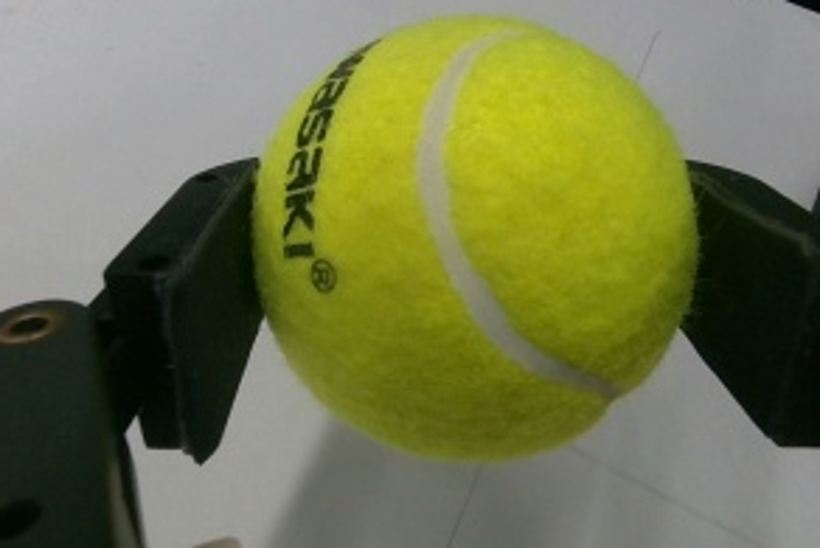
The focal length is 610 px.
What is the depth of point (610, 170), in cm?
7.7
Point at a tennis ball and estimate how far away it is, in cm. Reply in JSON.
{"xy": [473, 212], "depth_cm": 7.3}
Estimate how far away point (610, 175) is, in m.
0.08
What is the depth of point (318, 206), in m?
0.08
